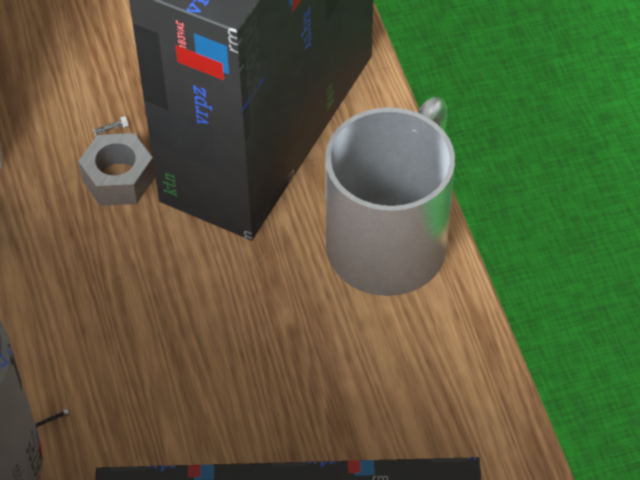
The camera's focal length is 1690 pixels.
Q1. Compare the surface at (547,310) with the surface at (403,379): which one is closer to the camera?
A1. surface at (403,379)

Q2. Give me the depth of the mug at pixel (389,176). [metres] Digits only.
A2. 0.997

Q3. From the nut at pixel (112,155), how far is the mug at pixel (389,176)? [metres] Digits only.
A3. 0.171

